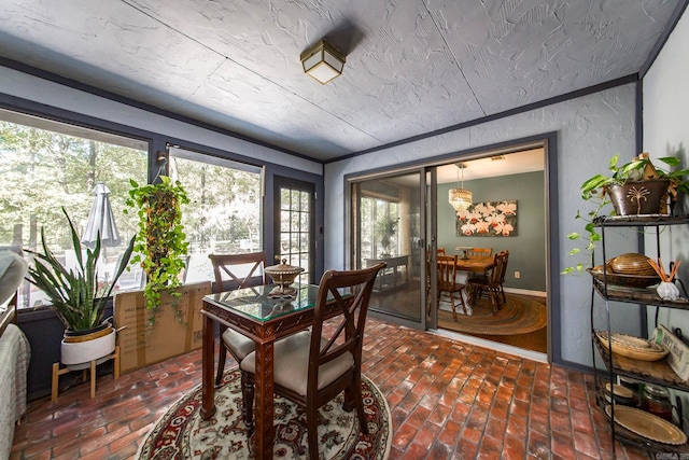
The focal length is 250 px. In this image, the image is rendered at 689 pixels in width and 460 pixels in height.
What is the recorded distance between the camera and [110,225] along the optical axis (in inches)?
84.4

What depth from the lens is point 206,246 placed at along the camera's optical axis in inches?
110

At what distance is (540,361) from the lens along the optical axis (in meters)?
2.24

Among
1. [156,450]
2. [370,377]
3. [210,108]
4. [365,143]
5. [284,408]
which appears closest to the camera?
[156,450]

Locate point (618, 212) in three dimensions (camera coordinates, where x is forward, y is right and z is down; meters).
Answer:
(1.39, 1.55, -0.10)

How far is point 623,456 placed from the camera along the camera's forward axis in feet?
4.18

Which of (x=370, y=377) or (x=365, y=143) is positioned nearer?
(x=370, y=377)

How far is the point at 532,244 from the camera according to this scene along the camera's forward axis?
192 inches

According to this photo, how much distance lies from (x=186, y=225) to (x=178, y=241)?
1.34 feet

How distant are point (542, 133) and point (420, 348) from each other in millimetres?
2383

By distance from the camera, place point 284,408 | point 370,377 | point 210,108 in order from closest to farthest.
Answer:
point 284,408 → point 370,377 → point 210,108

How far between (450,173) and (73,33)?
5.22 meters

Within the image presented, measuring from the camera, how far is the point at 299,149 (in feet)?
11.7

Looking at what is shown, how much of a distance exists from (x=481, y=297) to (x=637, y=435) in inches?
141

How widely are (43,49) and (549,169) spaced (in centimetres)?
399

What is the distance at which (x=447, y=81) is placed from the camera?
201 cm

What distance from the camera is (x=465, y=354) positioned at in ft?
7.80

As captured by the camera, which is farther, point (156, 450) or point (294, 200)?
point (294, 200)

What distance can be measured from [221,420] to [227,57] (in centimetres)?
241

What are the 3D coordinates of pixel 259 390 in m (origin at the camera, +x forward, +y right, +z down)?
(1.15, -0.39, 0.75)

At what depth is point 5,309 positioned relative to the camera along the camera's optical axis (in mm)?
1605

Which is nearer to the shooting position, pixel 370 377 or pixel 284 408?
pixel 284 408

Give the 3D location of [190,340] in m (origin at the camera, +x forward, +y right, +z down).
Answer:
(2.44, -1.53, 1.10)
